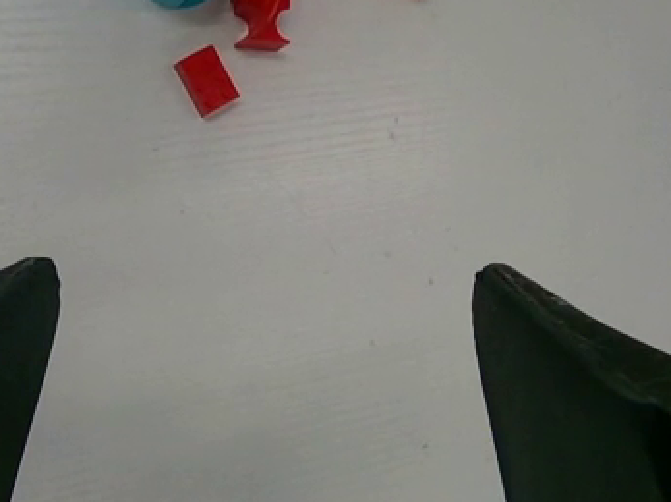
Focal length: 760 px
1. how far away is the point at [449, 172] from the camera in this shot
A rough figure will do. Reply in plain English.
That's 35 centimetres.
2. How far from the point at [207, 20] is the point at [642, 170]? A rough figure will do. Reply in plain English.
I get 24 centimetres.
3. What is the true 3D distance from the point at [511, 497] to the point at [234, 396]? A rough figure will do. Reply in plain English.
roughly 19 centimetres
